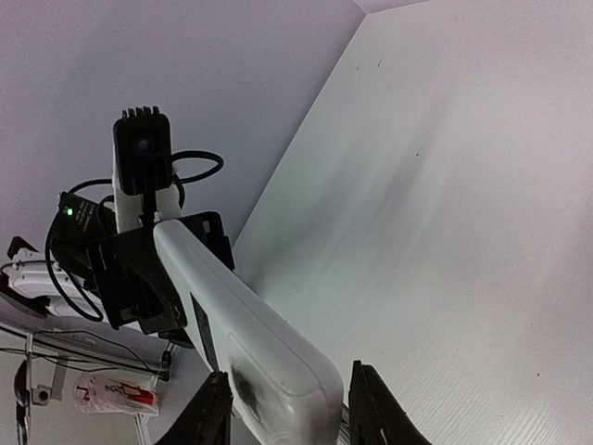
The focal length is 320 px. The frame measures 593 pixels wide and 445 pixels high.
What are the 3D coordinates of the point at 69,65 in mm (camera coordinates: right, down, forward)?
(-405, -289, 438)

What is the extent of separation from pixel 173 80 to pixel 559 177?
637mm

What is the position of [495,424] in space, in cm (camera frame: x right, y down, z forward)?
(19.3, 18.9, 21.5)

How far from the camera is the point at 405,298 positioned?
1.159 ft

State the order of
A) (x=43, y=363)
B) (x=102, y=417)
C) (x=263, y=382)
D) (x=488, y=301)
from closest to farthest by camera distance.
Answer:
(x=263, y=382) < (x=488, y=301) < (x=43, y=363) < (x=102, y=417)

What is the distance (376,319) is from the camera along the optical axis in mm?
372

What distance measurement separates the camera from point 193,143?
0.61 metres

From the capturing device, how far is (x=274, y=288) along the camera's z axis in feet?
1.79

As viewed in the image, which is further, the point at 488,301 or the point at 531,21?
the point at 531,21

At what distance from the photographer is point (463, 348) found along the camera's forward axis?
27.5 cm

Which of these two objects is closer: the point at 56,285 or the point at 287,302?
the point at 56,285

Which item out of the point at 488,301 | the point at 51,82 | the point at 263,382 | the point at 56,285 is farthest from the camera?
the point at 51,82

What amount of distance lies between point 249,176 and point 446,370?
0.55 m

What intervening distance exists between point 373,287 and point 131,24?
0.62 m

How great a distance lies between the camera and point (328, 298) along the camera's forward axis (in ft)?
1.46

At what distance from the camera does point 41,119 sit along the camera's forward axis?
1.454ft

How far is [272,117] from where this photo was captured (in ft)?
2.24

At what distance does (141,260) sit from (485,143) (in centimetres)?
38.9

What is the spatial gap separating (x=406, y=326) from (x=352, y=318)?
3.20 inches

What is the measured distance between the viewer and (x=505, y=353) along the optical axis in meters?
0.24

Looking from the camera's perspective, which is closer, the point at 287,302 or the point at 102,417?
the point at 287,302

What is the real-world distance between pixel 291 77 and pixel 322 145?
0.667 ft

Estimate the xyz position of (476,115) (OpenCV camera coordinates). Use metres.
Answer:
(0.248, -0.143, 0.358)
